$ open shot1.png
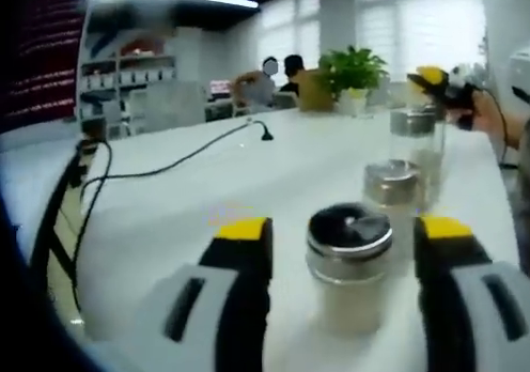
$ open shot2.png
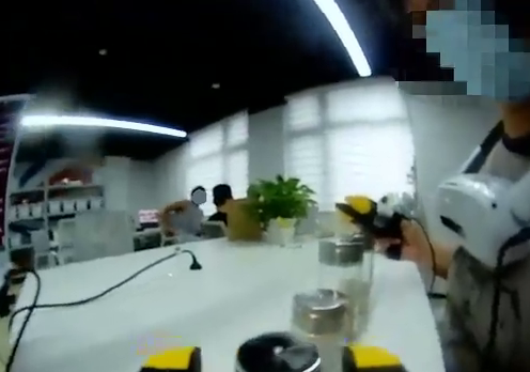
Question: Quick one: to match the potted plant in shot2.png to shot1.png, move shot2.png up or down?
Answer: up

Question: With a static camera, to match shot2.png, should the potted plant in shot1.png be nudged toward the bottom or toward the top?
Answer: toward the bottom

